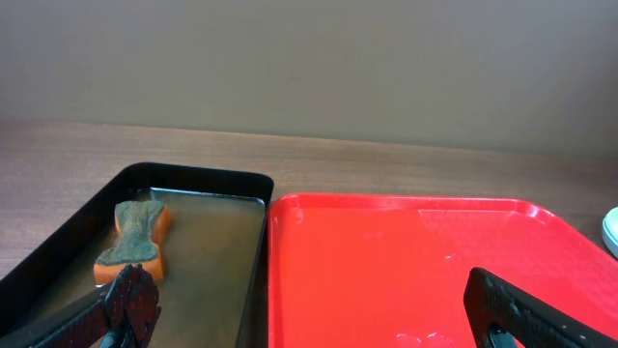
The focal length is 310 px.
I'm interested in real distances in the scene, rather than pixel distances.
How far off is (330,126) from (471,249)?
352 mm

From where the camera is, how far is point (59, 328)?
0.199 feet

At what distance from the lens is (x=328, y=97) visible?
1.971 ft

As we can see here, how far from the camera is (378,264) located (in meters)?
0.339

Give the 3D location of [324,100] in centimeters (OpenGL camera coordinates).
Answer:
(3.0, 14.3, -60.4)

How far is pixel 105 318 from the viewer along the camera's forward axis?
73 millimetres

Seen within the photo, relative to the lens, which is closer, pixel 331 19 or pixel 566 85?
pixel 331 19

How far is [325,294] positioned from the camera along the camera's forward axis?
30.0 centimetres

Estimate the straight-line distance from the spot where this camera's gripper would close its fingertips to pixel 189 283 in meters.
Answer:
0.232

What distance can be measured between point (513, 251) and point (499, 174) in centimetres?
23.7

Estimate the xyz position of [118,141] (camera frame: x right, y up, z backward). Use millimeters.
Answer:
(-327, 57, -533)

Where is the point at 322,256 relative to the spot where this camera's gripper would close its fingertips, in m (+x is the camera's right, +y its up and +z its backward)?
(0.015, -0.055, -0.245)

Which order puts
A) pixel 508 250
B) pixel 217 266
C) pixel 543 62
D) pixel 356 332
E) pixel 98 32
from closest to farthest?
pixel 356 332
pixel 217 266
pixel 508 250
pixel 98 32
pixel 543 62

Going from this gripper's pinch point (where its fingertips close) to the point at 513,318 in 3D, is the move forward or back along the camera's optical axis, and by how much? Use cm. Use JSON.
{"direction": "back", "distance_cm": 2.2}

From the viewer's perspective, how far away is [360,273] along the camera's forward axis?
0.327 metres

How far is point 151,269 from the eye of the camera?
275 mm

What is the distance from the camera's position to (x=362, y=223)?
398 millimetres

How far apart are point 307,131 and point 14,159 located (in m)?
0.469

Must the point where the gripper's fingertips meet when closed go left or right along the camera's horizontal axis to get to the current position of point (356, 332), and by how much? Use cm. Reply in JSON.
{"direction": "right", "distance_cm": 4.2}

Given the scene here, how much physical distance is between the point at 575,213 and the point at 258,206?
486mm

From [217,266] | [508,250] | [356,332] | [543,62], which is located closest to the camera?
[356,332]

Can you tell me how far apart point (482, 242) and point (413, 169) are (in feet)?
0.618

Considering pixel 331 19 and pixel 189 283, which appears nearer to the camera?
pixel 189 283

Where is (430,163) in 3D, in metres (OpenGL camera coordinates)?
(0.223, 0.020, -0.579)

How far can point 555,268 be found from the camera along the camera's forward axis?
1.193 feet

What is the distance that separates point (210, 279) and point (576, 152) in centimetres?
82.4

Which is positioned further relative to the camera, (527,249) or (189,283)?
(527,249)
